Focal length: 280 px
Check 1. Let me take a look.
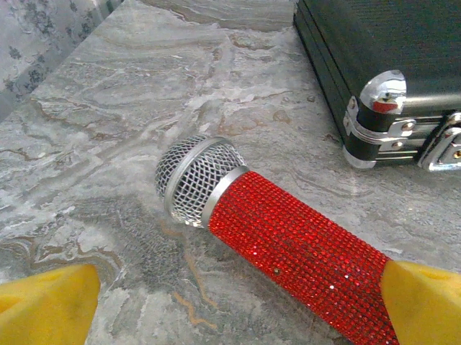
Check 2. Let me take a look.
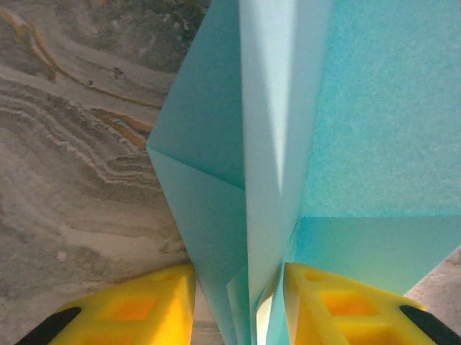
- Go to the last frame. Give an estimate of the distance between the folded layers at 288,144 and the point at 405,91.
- 4.9 cm.
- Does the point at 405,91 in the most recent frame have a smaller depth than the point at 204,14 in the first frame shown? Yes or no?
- Yes.
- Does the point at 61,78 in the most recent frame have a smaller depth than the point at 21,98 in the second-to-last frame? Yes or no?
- Yes.
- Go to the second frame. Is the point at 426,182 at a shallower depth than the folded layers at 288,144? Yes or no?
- No.
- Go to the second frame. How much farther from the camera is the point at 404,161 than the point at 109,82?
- 2.6 cm.
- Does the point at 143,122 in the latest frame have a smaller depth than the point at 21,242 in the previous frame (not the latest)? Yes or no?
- Yes.
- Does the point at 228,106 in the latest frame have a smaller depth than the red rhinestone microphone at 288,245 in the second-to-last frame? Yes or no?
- Yes.
